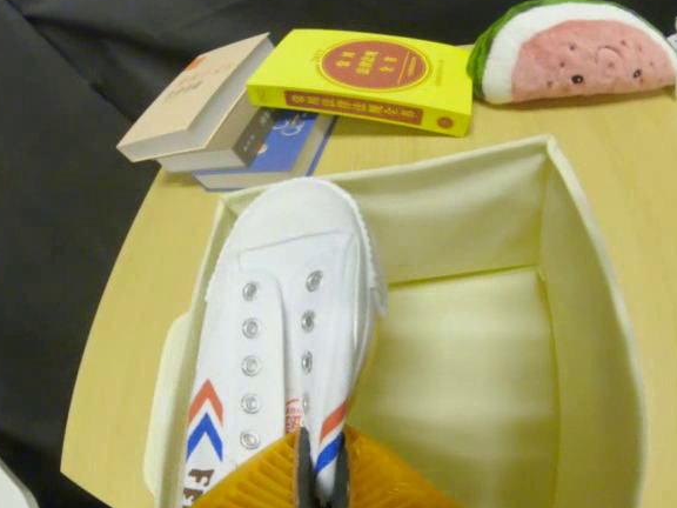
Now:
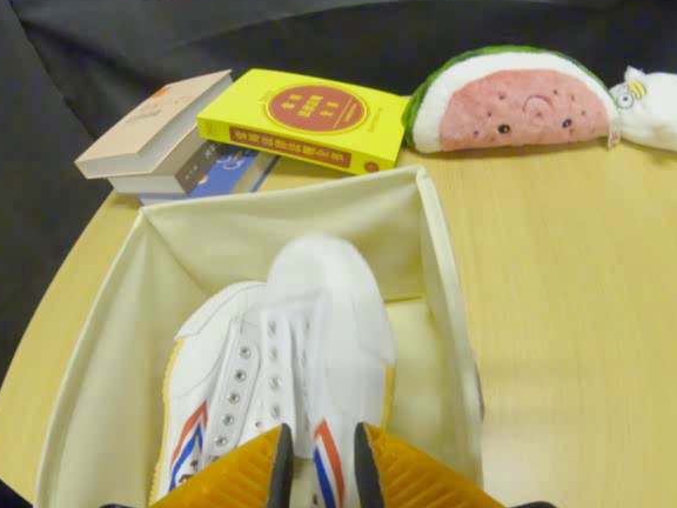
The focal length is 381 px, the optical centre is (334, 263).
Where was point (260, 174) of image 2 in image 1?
[322, 137]
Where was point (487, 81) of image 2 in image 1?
[555, 32]
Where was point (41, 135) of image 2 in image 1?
[72, 125]
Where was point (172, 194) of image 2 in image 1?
[231, 168]
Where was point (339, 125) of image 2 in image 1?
[402, 80]
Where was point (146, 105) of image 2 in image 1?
[182, 78]
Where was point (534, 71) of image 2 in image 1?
[599, 21]
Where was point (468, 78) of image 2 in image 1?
[535, 28]
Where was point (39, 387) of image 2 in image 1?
[112, 388]
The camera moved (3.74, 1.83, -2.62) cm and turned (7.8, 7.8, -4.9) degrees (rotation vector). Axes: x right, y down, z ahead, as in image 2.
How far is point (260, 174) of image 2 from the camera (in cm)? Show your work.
Same point in image 1: (322, 137)
Lens distortion: too large to triangulate
Depth ≈ 49.1 cm
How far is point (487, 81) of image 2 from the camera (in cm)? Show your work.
Same point in image 1: (555, 32)
Lens distortion: too large to triangulate
Depth ≈ 37.2 cm
